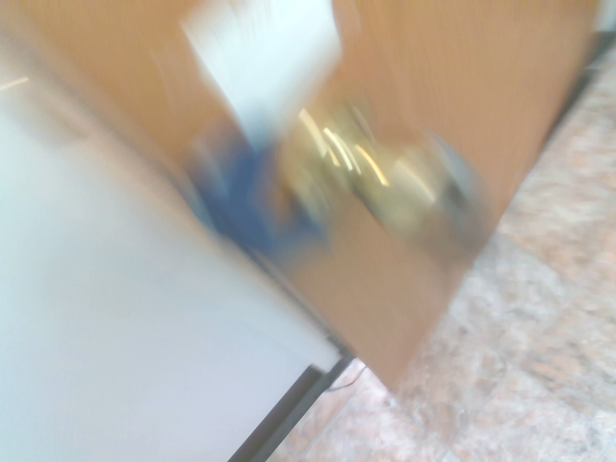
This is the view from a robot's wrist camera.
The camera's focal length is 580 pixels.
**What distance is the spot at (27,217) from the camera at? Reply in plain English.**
The camera is 20.1 inches from the spot at (27,217).

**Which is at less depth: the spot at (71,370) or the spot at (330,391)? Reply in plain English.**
The spot at (71,370) is closest.

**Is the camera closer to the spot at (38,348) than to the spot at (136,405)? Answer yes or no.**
yes

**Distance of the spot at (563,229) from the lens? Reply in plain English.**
Roughly 47.0 inches from the viewpoint.

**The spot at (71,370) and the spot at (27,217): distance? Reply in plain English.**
I'd say 8.6 inches.

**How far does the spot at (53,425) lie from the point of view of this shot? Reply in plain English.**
I'd estimate 26.8 inches.

